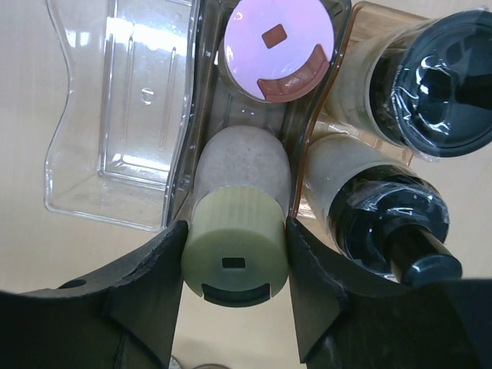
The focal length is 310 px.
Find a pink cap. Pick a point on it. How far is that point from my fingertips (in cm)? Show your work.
Where the fingertips would meet: pixel (236, 226), depth ~ 14.9 cm
Pink cap: pixel (279, 41), depth ~ 12.4 cm
Forward = object depth - fingertip depth = 12.4 - 14.9 = -2.5 cm
Right of the fingertips ~ 1.8 cm
Down from the fingertips ~ -7.9 cm
Distance = sqrt(forward**2 + right**2 + down**2) = sqrt((-2.5)**2 + 1.8**2 + (-7.9)**2) = 8.5 cm
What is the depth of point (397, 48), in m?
0.134
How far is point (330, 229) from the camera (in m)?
0.166
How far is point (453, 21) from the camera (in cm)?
12.1
